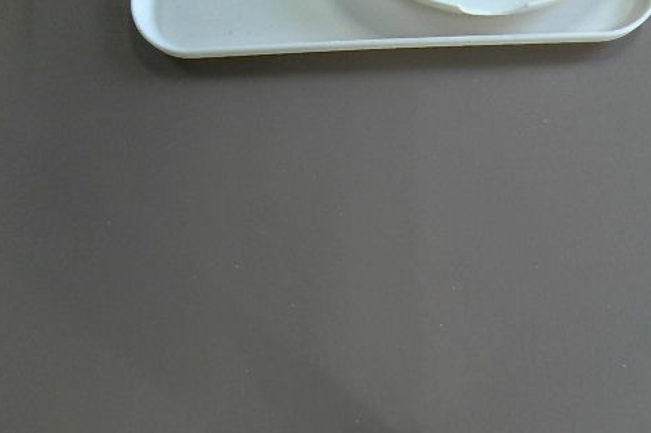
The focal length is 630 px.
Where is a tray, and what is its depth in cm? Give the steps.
Location: (191, 21)
Endpoints: (135, 22), (642, 22)
Apparent span = 642 - 135 = 507 px
Real span ≈ 29.1 cm
Distance = focal length × real span / apparent span = 630 × 29.1 / 507 = 36.2 cm
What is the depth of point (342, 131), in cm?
36.7
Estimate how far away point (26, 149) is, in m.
0.376
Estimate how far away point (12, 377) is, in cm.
36.1
